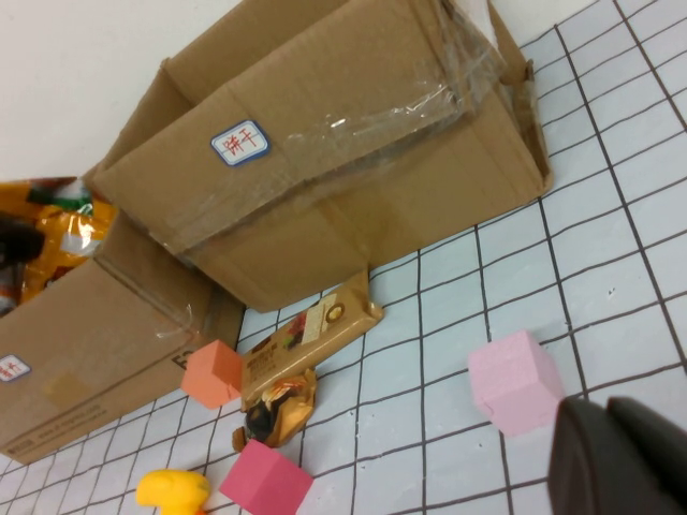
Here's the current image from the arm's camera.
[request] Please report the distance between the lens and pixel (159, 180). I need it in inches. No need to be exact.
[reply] Pixel (159, 180) sits about 18 in away.
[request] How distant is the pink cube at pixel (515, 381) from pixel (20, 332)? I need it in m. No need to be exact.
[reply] The distance is about 0.40 m.
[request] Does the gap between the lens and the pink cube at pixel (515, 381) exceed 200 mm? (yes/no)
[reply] Yes
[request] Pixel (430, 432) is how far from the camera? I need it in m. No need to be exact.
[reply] 0.39 m, roughly.
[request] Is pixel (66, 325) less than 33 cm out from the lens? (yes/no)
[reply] No
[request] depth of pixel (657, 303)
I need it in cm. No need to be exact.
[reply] I'd say 35 cm.
